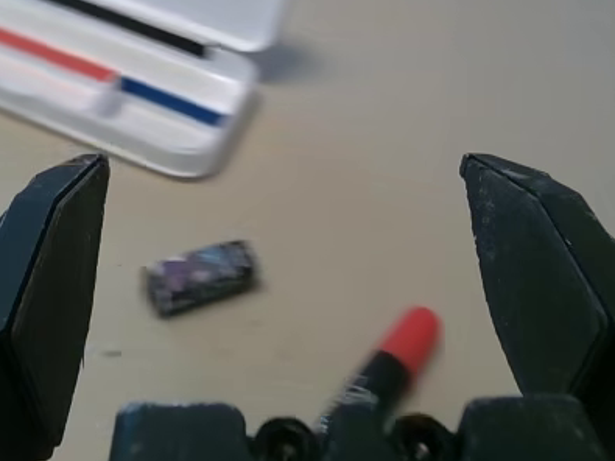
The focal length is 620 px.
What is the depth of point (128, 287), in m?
0.241
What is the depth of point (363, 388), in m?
0.213
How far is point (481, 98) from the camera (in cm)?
37.1
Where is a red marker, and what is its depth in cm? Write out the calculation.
Position in the image: (382, 382)
Edge pixels: (374, 352), (411, 381)
Span in the image = √((411 − 374)² + (381 − 352)²) = 47 px
True span ≈ 1.6 cm
Distance from the camera = focal length × true span ÷ span in the image = 620 × 1.6 ÷ 47 = 21.1 cm
